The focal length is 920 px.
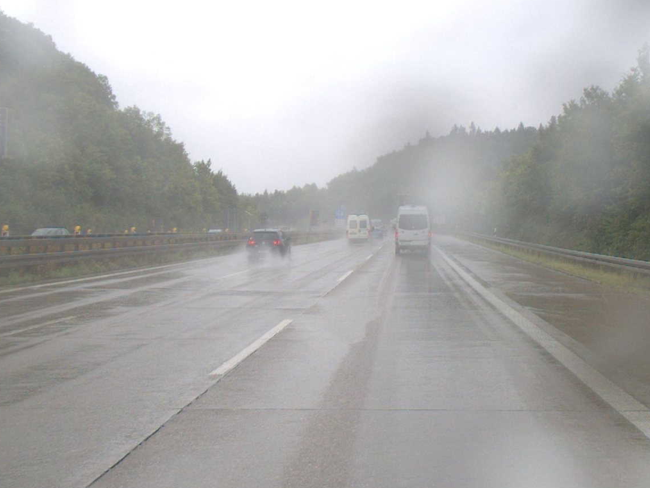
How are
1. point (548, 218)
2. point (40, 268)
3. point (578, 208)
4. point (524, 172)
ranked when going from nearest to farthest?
point (40, 268), point (578, 208), point (548, 218), point (524, 172)

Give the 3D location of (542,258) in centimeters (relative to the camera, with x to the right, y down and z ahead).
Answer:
(942, 62, 3899)

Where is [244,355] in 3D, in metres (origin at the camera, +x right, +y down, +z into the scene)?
(-0.96, 1.29, 11.26)

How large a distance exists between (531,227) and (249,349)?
65187 mm

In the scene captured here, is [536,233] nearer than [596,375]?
No

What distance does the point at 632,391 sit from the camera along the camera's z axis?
835cm

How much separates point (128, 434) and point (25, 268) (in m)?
22.6

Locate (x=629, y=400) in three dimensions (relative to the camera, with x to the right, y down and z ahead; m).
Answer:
(2.74, 1.35, 8.08)

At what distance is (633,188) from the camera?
43.3 metres

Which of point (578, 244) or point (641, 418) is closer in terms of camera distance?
point (641, 418)

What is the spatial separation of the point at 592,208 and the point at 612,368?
42377 millimetres

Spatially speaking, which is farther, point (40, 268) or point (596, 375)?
point (40, 268)

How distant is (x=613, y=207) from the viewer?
141 feet

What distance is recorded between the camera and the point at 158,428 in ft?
22.9

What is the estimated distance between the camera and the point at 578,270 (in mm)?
30917

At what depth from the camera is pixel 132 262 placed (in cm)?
3558

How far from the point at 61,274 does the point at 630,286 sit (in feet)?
54.3

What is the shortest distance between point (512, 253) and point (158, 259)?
20.0 metres

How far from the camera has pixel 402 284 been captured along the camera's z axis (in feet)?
161

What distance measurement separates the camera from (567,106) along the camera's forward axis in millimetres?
71125

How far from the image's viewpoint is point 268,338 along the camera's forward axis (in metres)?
12.9

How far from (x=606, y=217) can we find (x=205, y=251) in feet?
68.1

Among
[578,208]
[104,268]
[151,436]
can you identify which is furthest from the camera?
[578,208]
